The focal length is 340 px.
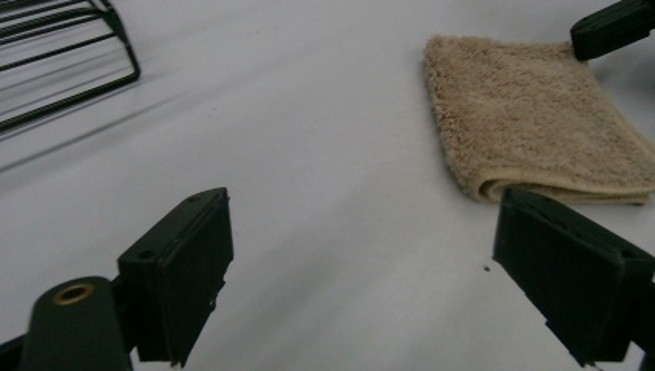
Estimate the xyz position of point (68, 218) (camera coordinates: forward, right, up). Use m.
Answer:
(0.156, -0.122, -0.015)

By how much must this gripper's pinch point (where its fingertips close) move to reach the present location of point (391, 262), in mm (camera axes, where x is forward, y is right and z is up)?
(50, 21, -30)

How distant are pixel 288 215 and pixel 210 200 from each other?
0.083m

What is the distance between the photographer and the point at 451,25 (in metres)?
0.279

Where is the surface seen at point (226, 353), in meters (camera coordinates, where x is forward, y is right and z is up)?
(0.135, -0.041, -0.068)

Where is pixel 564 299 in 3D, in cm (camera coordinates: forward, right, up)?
(7.3, 5.2, -2.5)

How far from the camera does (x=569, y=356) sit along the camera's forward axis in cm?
14.9

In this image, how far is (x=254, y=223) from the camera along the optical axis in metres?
0.166

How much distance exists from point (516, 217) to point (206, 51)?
21.7cm

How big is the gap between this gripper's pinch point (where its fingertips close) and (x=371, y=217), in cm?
6.4

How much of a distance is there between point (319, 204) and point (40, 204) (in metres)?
0.133

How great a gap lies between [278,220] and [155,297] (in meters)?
0.104

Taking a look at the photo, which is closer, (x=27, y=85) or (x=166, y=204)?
(x=166, y=204)

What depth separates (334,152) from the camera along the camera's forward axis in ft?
0.639

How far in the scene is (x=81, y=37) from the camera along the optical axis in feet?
0.721

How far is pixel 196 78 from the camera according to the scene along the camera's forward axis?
0.214m

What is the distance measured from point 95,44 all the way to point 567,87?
0.320 meters

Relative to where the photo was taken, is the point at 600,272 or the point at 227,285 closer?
the point at 600,272

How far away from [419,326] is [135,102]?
0.197 m

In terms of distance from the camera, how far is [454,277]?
0.163 m

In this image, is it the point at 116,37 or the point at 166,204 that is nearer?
the point at 166,204

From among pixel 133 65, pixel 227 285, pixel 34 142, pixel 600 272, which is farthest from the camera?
pixel 133 65

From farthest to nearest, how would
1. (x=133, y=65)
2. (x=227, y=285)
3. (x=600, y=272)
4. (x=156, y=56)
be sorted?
1. (x=156, y=56)
2. (x=133, y=65)
3. (x=227, y=285)
4. (x=600, y=272)

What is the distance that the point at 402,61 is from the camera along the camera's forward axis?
0.246 metres

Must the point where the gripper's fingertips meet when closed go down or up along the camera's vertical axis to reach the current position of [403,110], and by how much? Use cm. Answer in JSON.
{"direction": "up", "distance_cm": 5.7}

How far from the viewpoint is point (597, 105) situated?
22.2 centimetres

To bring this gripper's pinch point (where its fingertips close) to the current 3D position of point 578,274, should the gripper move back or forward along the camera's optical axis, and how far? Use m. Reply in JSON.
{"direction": "back", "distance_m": 0.044}
